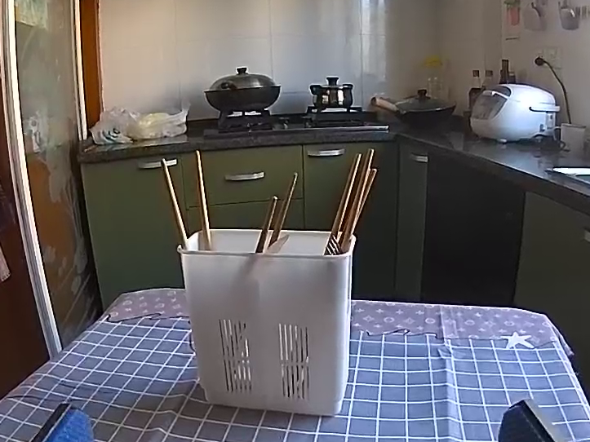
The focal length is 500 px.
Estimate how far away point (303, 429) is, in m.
0.432
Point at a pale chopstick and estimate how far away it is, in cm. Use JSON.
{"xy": [205, 233], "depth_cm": 45.8}
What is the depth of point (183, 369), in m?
0.534
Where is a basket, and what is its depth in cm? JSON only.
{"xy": [268, 318], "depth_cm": 41.7}
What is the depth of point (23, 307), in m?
1.401
